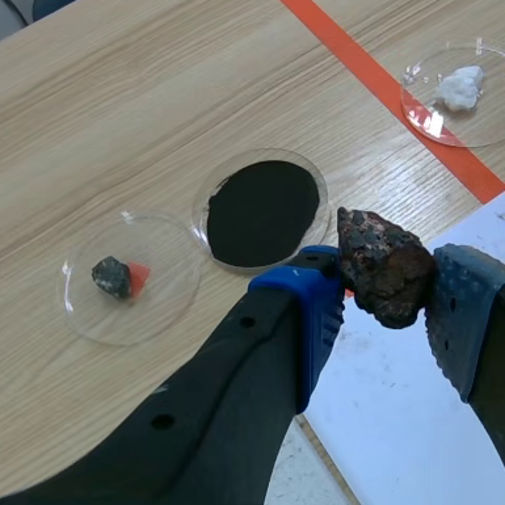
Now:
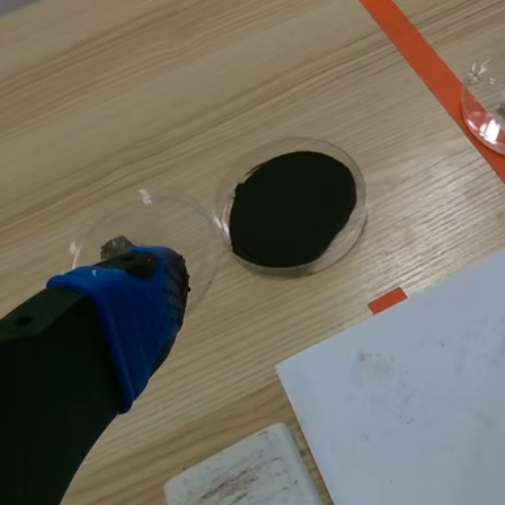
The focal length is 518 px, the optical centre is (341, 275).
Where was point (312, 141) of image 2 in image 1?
[273, 150]
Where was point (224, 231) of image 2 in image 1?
[204, 241]
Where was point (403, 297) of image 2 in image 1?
hidden
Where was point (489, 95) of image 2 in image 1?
[425, 92]
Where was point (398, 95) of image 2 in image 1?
[344, 100]
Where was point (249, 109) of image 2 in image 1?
[211, 128]
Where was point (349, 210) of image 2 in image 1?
[314, 209]
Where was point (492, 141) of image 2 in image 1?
[433, 132]
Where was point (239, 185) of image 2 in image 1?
[211, 198]
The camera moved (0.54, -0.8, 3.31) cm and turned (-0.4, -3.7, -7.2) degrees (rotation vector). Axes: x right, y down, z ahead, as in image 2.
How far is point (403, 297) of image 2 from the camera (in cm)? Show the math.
In image 1: hidden, so can't triangulate
Depth by eye ~ 26.8 cm
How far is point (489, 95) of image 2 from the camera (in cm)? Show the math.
In image 1: (425, 92)
Lens distortion: small
Without the rotation = (425, 92) rotated by (0.4, 3.7, 7.2) degrees = (483, 100)
Parallax in x = 483 - 489 = -6 px, too small to triangulate
Depth by eye ~ 31.9 cm
